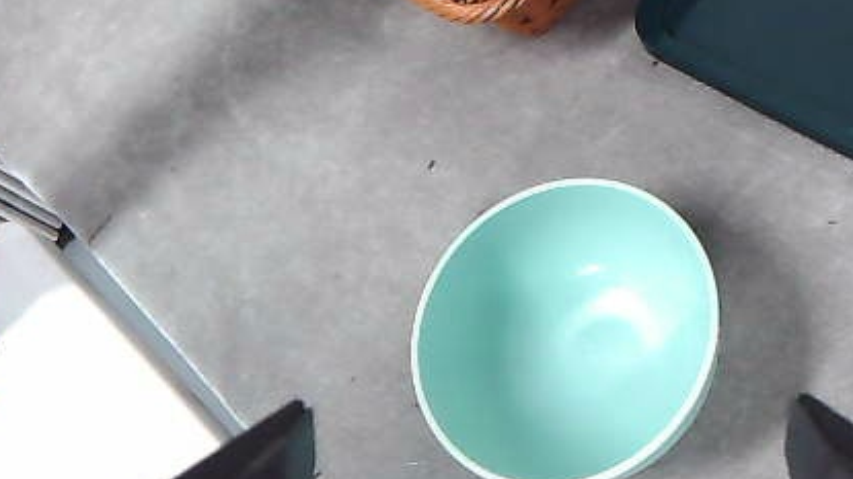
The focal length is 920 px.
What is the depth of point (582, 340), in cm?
38.9
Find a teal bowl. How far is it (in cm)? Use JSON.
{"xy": [566, 323], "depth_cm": 39.3}
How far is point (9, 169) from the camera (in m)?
0.59
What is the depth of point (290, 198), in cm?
49.3
